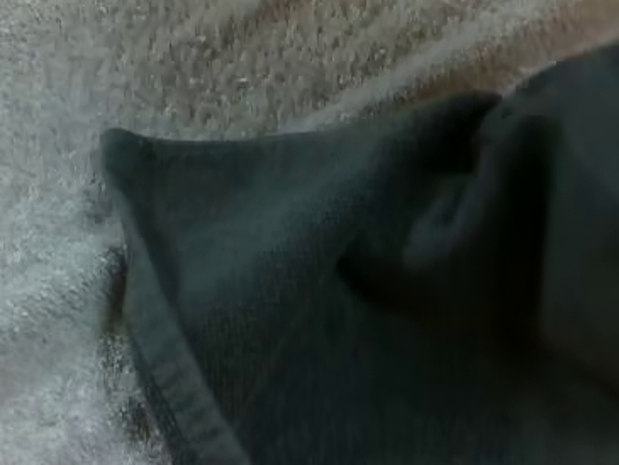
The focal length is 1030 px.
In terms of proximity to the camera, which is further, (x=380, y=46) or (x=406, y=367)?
(x=380, y=46)

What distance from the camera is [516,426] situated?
0.313 m

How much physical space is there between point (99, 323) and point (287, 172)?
0.080 m

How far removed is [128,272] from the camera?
333 mm

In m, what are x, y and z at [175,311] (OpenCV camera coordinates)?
(-0.036, 0.021, 0.277)

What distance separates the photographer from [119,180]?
0.349 metres

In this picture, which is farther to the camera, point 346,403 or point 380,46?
point 380,46

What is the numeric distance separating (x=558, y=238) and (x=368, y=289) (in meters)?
0.093

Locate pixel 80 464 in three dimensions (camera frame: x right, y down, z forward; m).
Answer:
(-0.070, 0.071, 0.311)

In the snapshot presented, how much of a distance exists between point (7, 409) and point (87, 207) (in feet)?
0.237

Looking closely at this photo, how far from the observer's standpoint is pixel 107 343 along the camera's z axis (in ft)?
1.075

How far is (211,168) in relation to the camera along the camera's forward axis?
33.9 cm

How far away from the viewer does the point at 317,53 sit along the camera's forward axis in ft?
1.276

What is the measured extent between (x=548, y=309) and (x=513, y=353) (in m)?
0.031

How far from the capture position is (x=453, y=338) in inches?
11.76

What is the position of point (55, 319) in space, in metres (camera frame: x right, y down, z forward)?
(-0.081, 0.028, 0.326)

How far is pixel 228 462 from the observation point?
28.5 cm

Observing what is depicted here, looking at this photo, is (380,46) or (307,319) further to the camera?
(380,46)

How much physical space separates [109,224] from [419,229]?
107 millimetres

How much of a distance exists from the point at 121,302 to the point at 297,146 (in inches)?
3.02

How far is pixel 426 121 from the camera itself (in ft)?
1.067
